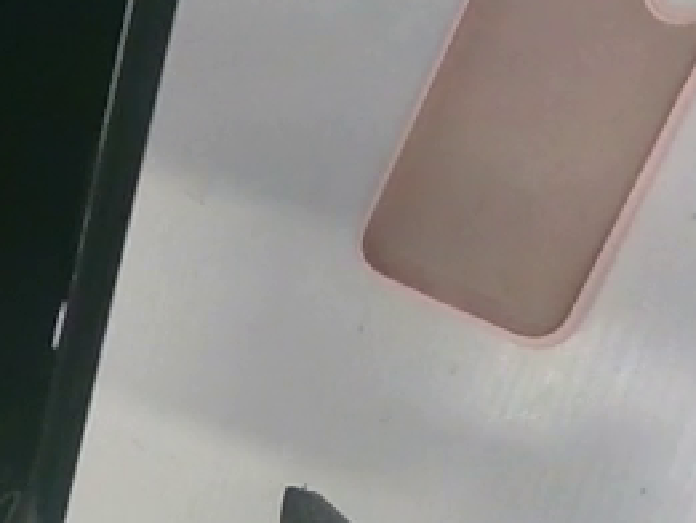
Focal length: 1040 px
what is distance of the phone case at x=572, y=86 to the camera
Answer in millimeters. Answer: Maybe 346 mm.
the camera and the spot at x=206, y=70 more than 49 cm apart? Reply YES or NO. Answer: NO
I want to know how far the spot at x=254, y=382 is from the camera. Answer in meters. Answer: About 0.363 m from the camera.
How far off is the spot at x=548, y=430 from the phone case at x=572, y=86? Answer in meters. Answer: It comes to 0.107 m.
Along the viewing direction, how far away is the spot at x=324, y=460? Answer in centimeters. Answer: The camera is 35.3 cm from the spot at x=324, y=460.
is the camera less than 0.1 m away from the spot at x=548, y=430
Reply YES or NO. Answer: NO
